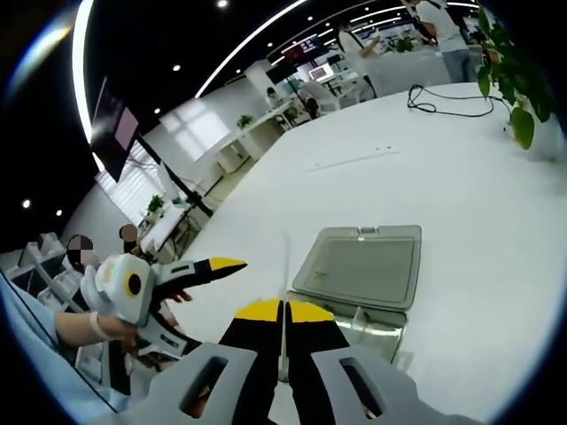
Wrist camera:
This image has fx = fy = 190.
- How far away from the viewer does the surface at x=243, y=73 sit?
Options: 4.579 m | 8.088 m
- 4.579 m
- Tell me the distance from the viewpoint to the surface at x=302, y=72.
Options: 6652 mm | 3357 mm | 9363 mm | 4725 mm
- 3357 mm
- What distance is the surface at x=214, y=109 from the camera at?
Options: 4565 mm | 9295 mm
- 4565 mm
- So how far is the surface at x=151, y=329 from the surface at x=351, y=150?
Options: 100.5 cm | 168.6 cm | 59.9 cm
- 59.9 cm
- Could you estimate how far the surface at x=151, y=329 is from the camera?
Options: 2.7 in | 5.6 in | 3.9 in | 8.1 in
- 5.6 in
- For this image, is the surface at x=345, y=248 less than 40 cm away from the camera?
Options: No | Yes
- Yes
